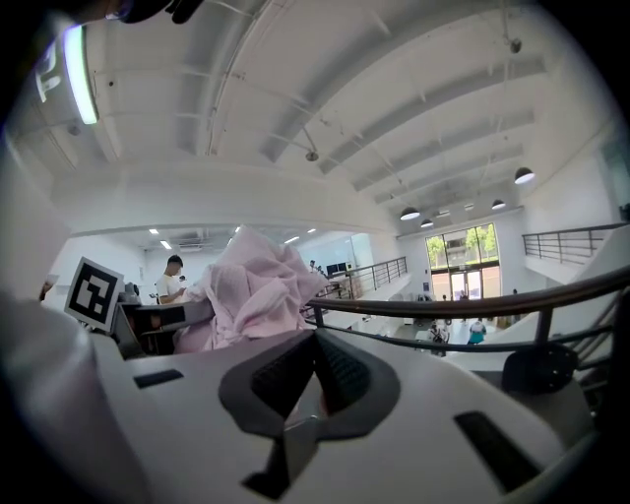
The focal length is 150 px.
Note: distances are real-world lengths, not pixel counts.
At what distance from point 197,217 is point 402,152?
180.68 inches

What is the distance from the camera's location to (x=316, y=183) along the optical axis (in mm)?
3491

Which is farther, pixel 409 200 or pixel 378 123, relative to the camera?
pixel 409 200

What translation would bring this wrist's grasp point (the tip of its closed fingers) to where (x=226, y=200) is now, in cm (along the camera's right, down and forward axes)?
(-146.0, -93.8, 201.3)

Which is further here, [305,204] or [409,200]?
[409,200]

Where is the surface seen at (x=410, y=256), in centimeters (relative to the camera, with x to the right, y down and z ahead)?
(425.1, 8.1, 607.2)

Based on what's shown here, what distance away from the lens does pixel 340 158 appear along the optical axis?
10.039 ft

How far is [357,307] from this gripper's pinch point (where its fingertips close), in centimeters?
87.2

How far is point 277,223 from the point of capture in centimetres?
267.0

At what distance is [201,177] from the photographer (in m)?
1.856

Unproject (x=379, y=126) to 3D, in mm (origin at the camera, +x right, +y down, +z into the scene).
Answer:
(1223, -2518, 2248)

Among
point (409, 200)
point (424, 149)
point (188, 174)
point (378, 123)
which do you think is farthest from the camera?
point (409, 200)

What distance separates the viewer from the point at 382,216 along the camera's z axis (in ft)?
18.324

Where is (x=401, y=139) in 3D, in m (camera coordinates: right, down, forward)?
(1.884, -2.591, 2.568)

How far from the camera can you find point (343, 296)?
434.4cm

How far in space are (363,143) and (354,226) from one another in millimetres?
2235

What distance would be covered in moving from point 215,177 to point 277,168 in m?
1.215

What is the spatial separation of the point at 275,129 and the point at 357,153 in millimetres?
1937

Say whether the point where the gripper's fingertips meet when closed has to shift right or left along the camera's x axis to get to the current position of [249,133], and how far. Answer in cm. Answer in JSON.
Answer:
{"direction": "left", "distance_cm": 112.7}

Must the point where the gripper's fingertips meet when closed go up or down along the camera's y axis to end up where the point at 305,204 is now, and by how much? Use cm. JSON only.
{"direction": "up", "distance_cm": 117.1}

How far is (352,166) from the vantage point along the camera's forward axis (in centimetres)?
354.1

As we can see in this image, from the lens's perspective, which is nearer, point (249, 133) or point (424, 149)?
point (249, 133)

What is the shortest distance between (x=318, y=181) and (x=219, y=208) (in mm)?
2463

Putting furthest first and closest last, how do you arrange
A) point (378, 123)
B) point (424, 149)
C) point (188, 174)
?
1. point (424, 149)
2. point (378, 123)
3. point (188, 174)

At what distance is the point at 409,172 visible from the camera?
3684 millimetres

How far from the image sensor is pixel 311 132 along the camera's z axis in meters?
2.290

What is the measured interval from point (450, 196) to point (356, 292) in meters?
5.156
